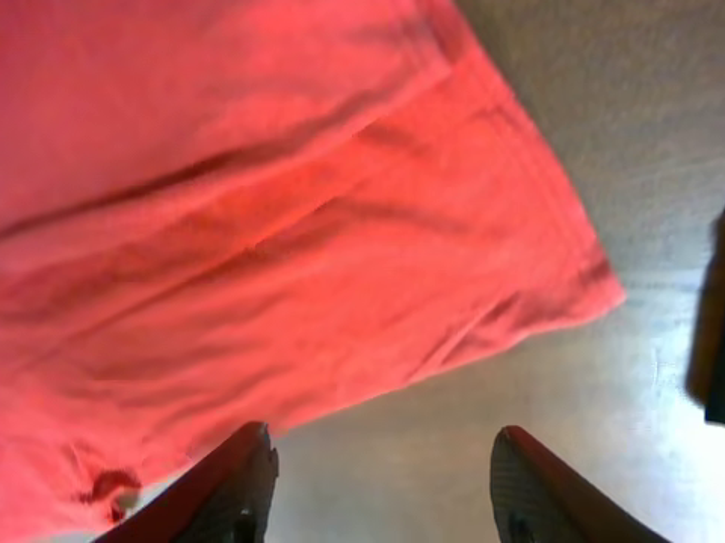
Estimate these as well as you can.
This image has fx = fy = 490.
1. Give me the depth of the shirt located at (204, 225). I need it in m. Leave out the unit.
0.297
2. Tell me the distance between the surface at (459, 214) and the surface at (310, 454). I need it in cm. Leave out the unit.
20.3
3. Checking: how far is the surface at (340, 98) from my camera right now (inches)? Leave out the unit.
9.8
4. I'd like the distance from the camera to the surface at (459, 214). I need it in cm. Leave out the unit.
25.6
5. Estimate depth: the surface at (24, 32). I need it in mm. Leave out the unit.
278
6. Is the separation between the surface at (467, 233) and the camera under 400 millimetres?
Yes.
